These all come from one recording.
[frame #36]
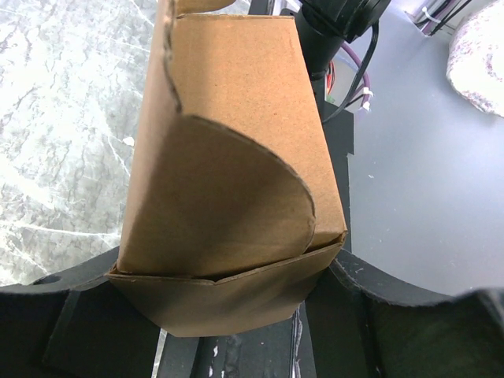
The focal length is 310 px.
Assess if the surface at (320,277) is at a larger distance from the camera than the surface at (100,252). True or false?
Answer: False.
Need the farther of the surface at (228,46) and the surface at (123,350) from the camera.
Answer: surface at (228,46)
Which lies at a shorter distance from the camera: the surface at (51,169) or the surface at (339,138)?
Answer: surface at (51,169)
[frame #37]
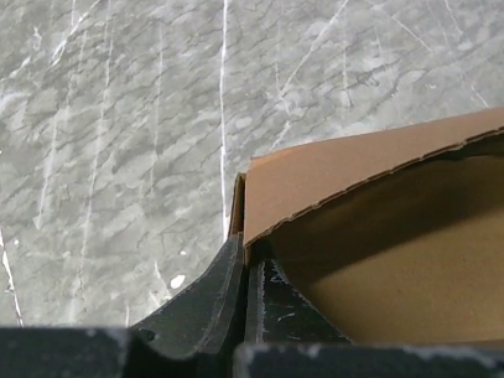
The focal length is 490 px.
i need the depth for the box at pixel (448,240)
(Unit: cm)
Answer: 14.8
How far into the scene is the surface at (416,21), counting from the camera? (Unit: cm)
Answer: 29.8
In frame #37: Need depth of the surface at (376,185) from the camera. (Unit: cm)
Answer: 15.7
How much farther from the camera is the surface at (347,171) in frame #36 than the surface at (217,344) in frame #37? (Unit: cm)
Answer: 26.3
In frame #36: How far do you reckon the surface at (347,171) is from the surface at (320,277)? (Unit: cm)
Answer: 25.2
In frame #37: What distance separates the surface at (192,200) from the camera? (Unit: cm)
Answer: 27.2
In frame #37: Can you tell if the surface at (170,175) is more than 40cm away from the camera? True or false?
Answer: False.
